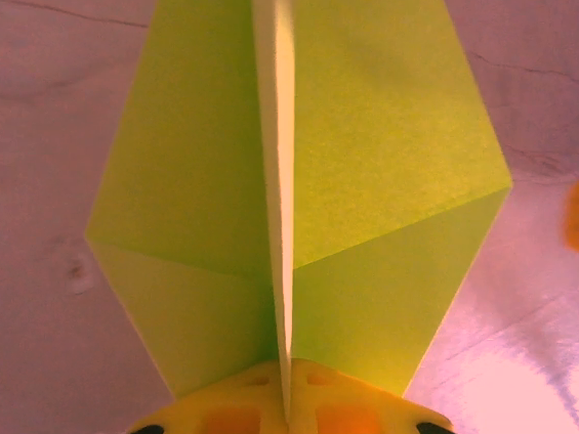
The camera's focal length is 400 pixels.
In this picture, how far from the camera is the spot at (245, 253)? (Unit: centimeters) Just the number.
6.7
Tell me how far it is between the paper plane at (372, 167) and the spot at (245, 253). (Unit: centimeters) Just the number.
2.6
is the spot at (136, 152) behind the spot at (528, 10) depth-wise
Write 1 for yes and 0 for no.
0
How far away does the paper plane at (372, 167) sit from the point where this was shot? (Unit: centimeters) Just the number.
7.0
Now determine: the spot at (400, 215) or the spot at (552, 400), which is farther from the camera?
spot at (552, 400)
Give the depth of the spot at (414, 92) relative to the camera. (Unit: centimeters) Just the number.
7.2
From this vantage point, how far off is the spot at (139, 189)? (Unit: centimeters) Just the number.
6.7
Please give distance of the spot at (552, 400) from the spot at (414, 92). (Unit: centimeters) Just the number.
15.4
